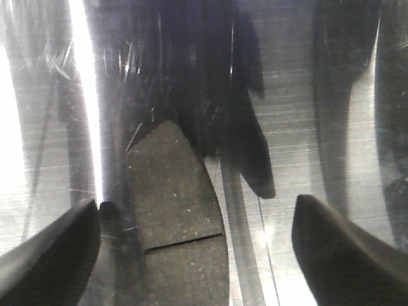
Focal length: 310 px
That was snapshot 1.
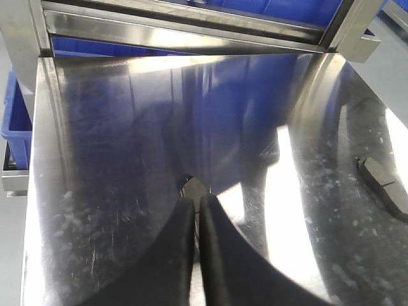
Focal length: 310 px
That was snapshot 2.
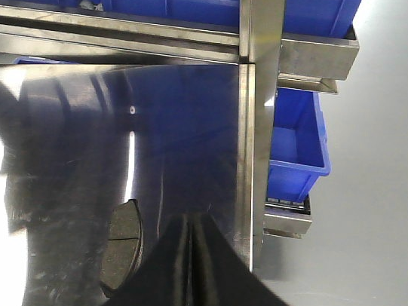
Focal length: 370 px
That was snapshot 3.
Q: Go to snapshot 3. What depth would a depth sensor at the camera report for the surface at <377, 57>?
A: About 195.9 centimeters
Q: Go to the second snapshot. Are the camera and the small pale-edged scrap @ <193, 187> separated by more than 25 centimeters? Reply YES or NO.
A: YES
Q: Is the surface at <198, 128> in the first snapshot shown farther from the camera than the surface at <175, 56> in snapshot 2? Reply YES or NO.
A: NO
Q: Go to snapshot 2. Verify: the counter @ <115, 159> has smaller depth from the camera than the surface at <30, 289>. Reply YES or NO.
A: NO
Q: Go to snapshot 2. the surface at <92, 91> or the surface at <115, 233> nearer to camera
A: The surface at <115, 233>
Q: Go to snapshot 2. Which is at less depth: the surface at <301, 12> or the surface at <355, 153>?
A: The surface at <355, 153>
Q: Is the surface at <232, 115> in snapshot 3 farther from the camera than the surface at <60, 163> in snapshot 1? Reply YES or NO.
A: YES
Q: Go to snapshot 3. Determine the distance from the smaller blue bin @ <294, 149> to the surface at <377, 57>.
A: About 95.9 centimeters
